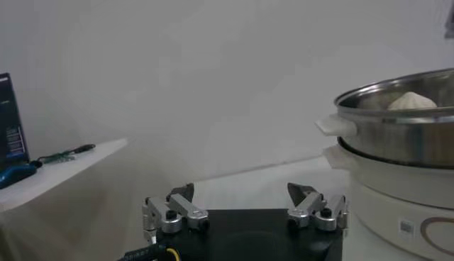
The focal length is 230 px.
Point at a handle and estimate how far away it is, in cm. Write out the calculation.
Location: (335, 126)
Edges: (315, 124), (356, 126)
Span in the image = √((356 − 315)² + (126 − 124)²) = 41 px
Actual span ≈ 6.8 cm
Depth = focal length × actual span / span in the image = 230 × 6.8 / 41 = 38.1 cm
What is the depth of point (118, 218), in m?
0.861
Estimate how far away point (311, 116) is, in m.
0.708
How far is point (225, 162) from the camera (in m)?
0.764
